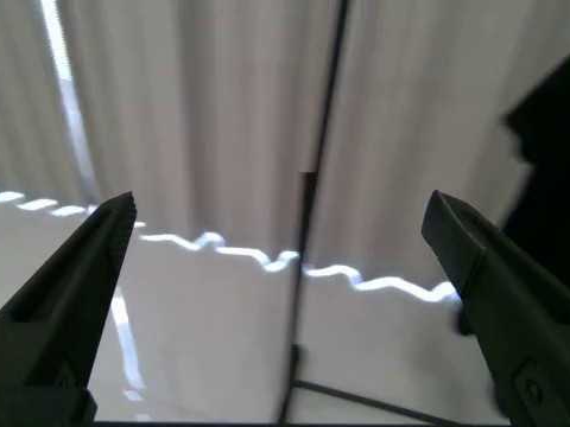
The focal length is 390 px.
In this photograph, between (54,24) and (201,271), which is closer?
(54,24)

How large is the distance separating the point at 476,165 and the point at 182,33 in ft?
2.977

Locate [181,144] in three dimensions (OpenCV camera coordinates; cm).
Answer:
(-35.2, -23.5, 128.5)

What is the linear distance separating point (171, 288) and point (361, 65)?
3.229 feet

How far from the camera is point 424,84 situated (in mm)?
1053

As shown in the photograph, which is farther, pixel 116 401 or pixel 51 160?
pixel 51 160

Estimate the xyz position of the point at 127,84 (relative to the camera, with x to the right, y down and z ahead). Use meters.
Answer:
(-0.501, -0.411, 1.192)

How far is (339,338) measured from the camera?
1326 mm

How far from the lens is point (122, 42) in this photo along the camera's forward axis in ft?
3.642

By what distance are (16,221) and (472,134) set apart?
1.730 m

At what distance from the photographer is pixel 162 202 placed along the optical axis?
4.730ft

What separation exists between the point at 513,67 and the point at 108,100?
3.819 ft

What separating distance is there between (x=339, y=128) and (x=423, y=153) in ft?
0.816

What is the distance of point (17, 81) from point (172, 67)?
0.609m

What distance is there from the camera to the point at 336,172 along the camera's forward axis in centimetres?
124.0

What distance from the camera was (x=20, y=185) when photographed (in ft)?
5.107

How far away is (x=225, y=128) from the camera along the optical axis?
1227 millimetres

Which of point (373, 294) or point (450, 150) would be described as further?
point (373, 294)

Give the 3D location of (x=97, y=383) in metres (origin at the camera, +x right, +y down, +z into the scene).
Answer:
(-0.545, 0.498, 1.079)

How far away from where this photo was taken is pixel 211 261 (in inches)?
59.84

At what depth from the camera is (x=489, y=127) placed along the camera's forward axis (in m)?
1.065
